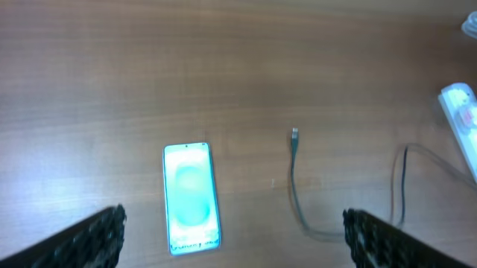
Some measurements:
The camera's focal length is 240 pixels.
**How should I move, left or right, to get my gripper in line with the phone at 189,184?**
left

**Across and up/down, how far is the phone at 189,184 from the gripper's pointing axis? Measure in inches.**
2.8 in left, 5.8 in down

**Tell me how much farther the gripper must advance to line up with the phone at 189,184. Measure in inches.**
8.4 in

